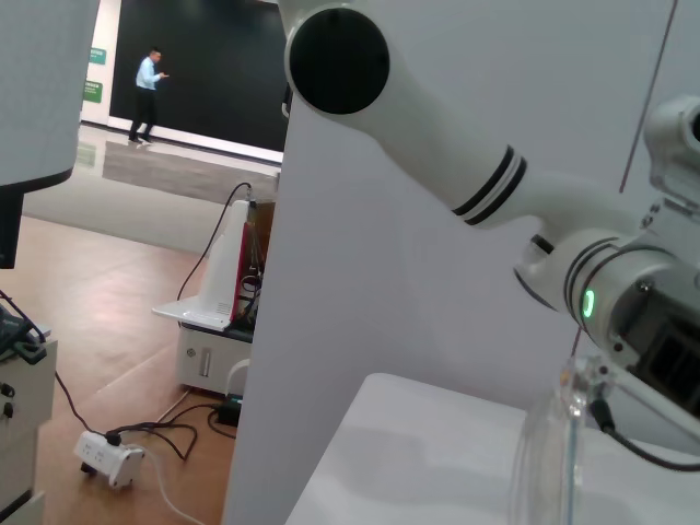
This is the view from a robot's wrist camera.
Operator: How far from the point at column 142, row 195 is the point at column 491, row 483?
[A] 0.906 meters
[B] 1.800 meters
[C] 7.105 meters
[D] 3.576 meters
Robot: D
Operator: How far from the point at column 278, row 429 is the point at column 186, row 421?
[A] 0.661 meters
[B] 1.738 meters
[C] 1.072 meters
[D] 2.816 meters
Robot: C
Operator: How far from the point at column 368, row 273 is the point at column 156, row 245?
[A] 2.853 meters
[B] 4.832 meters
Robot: A
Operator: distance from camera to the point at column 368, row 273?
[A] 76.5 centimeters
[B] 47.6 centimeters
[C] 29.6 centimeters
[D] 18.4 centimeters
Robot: A
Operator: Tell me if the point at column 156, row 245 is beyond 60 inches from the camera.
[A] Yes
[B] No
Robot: A
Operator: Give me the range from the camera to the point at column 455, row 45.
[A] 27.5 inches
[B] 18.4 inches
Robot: A
